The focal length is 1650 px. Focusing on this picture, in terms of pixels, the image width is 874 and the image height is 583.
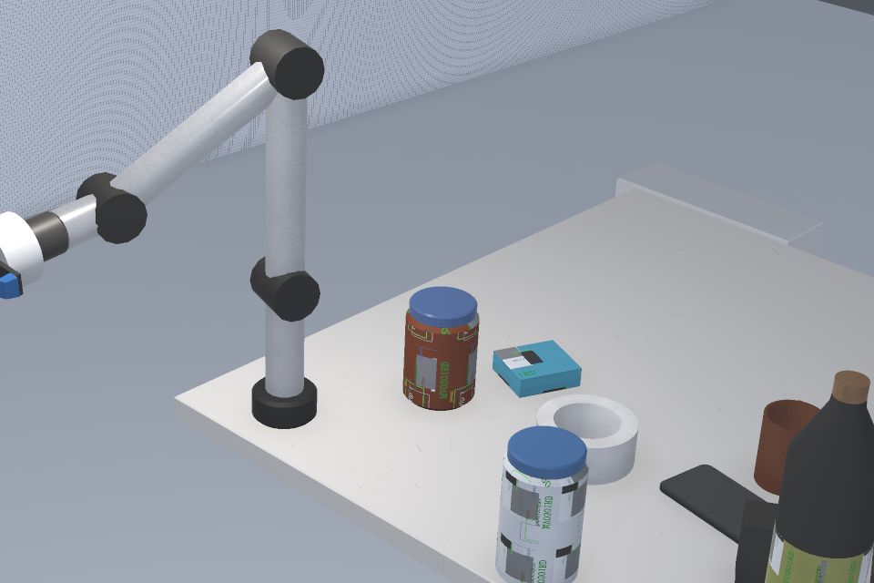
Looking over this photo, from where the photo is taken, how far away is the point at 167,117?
463.2 cm

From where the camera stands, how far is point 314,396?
1887 millimetres

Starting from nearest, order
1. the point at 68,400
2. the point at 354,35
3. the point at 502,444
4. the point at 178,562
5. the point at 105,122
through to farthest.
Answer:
the point at 502,444, the point at 178,562, the point at 68,400, the point at 105,122, the point at 354,35

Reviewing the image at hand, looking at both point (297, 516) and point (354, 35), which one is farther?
point (354, 35)

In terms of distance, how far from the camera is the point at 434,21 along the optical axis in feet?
17.35

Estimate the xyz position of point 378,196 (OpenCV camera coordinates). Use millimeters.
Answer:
(-165, -267, 4627)

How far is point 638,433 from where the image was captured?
190.8 cm

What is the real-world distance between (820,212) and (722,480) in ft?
9.80

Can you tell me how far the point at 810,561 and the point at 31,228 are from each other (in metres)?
0.83

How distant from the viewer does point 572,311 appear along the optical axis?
217.1cm

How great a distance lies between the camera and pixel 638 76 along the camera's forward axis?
5.62 m

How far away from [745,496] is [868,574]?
163 millimetres

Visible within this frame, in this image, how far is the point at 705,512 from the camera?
1757mm

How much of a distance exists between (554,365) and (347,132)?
3.14 metres

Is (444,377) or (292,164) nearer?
(292,164)

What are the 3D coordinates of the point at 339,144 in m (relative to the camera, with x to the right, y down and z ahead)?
(-0.294, -0.442, 4.954)

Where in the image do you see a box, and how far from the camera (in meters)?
(536,368), 1.978 meters

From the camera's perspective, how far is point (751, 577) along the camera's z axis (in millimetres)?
1640
